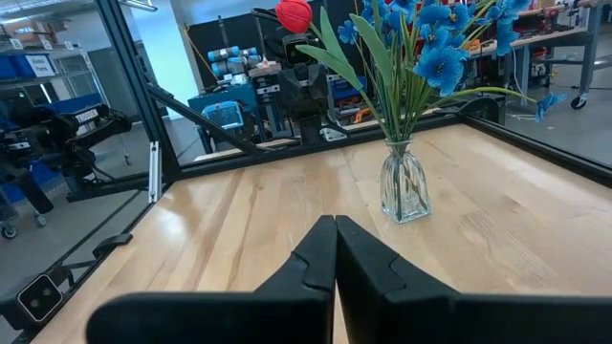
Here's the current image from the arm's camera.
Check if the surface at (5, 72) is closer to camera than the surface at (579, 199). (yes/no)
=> No
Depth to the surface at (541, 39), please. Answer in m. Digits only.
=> 2.87
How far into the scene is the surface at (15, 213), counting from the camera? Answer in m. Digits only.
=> 3.17
